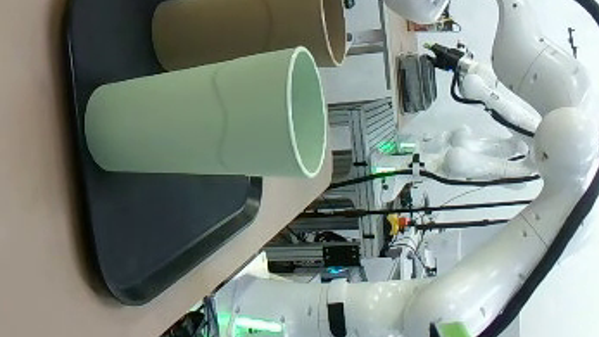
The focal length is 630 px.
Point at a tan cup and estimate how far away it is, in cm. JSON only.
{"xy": [292, 9], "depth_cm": 48.4}
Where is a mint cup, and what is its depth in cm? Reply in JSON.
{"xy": [245, 116], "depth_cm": 38.4}
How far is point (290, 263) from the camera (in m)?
2.55
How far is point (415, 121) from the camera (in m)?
2.91
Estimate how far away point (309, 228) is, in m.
2.56
